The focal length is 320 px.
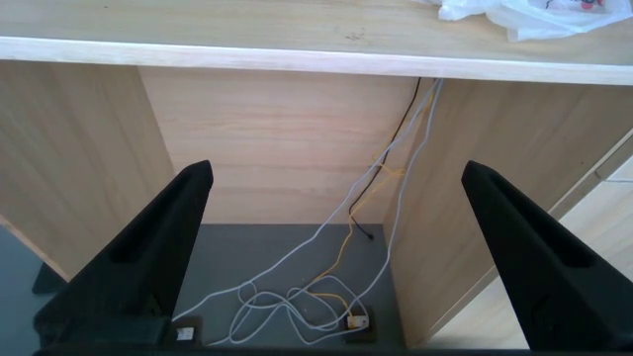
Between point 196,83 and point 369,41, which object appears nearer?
point 369,41

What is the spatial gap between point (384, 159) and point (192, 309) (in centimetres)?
77.2

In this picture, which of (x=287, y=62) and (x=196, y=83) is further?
(x=196, y=83)

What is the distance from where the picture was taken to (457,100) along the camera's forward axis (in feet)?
2.460

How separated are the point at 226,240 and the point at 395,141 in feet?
2.277

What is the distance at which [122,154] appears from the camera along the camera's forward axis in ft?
2.351

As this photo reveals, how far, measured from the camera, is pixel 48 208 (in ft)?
1.660

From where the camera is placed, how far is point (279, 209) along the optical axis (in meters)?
1.206

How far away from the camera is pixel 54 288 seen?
1.042 m

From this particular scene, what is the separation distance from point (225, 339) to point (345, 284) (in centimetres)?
42.3

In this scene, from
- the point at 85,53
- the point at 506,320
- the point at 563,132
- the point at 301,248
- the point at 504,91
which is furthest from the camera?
the point at 301,248

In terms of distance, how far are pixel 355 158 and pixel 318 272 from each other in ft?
1.385

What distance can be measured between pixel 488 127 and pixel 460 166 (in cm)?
12.6

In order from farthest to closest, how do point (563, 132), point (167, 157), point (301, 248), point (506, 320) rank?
point (301, 248), point (167, 157), point (506, 320), point (563, 132)

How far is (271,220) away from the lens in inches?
49.49

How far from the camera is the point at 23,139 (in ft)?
1.516

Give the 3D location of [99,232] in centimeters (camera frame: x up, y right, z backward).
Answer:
(-9.0, -42.5, -63.8)

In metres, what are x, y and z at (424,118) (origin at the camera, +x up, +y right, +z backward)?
(0.182, 0.284, -0.895)

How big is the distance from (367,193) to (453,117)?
451 mm

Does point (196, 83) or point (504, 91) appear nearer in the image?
point (504, 91)

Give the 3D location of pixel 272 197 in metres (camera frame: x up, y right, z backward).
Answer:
(-0.040, -0.162, -1.155)

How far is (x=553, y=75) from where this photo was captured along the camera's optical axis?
25.5cm

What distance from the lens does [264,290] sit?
1113 mm
